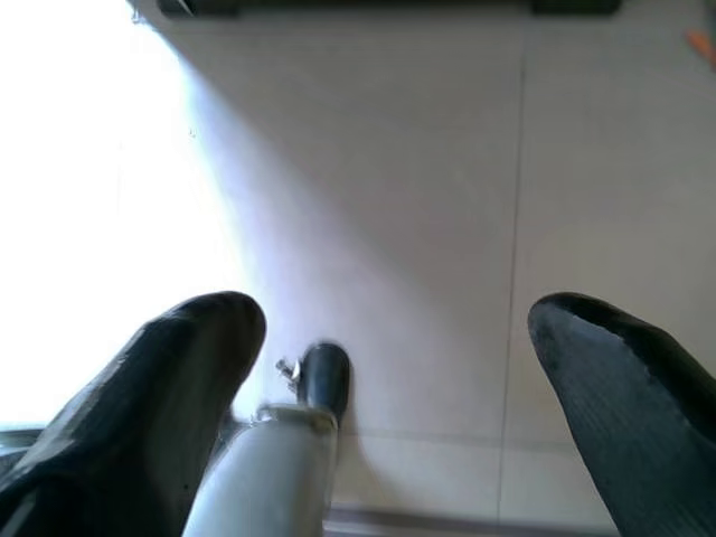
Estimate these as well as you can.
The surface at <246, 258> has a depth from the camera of 654 mm.
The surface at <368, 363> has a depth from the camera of 630 mm.
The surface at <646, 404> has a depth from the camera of 66 mm.
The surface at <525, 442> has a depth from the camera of 620 mm.
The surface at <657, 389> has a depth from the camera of 64 mm.
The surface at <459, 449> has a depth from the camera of 632 mm.
